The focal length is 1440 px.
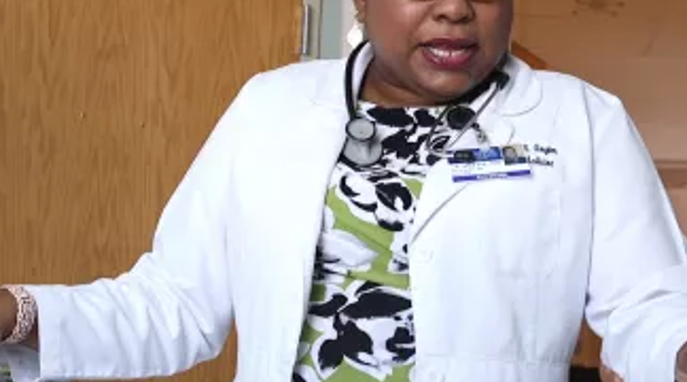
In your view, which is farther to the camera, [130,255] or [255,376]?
[130,255]

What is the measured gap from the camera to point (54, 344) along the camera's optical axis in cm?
164

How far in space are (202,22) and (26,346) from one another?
1.77m

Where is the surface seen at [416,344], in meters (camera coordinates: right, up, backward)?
(0.09, -0.18, -1.71)

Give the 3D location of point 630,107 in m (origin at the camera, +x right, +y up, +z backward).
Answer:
(1.48, 0.43, -7.38)

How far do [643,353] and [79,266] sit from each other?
1.75 meters

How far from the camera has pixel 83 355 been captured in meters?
1.67

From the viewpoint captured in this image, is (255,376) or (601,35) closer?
(255,376)

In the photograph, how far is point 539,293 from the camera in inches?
68.9

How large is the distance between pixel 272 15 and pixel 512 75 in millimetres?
1635

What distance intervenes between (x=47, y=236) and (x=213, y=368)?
0.47 m

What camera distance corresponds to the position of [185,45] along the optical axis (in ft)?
10.8

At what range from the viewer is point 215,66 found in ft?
10.9

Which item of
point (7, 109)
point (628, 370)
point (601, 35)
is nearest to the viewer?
point (628, 370)

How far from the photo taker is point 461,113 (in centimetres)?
182

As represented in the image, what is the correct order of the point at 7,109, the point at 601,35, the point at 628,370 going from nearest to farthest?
the point at 628,370 < the point at 7,109 < the point at 601,35

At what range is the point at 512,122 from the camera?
180cm

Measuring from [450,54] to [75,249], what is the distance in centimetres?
151

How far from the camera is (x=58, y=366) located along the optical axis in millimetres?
1641

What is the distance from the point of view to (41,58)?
3.08 m

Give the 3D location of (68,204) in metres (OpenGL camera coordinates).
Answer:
(-0.58, -0.03, -3.09)

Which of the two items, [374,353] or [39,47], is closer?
[374,353]

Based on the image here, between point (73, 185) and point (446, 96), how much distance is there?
4.81ft
